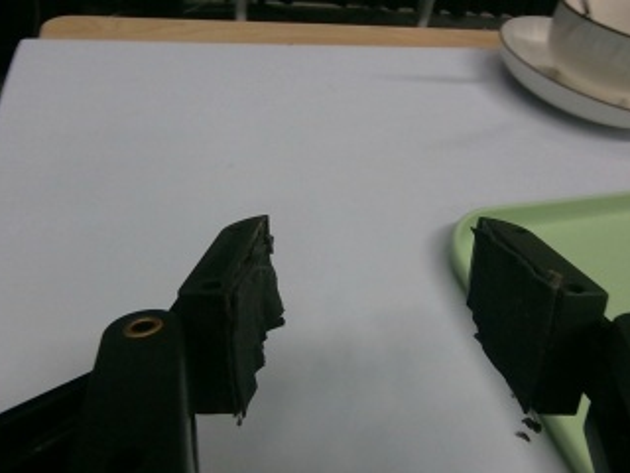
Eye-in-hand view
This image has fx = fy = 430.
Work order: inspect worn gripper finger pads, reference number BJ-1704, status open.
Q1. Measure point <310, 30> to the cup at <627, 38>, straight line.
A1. 0.285m

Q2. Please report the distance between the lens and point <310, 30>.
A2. 0.448m

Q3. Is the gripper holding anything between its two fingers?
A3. No, the space between the fingers is empty.

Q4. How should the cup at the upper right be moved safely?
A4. Lift it gently and keep it upright, since it may be breakable and could have something in it.

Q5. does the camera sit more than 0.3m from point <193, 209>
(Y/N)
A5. N

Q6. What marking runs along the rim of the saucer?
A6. A thin dark line

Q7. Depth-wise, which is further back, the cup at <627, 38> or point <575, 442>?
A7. The cup at <627, 38>

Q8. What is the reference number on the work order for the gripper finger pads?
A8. BJ-1704

